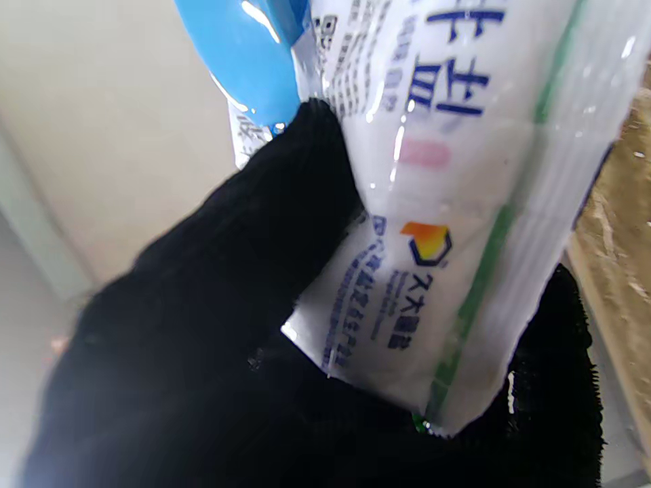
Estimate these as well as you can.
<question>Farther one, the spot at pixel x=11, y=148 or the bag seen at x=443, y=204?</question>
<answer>the spot at pixel x=11, y=148</answer>
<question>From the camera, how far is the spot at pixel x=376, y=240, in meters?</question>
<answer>The camera is 0.07 m from the spot at pixel x=376, y=240.</answer>
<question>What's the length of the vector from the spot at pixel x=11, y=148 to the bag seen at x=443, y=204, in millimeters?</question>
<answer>Around 658 mm.</answer>
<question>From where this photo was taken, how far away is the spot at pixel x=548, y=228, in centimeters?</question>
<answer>Around 7 cm.</answer>
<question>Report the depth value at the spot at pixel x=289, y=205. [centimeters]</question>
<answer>Maybe 8 cm.</answer>
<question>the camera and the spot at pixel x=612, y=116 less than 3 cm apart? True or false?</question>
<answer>false</answer>
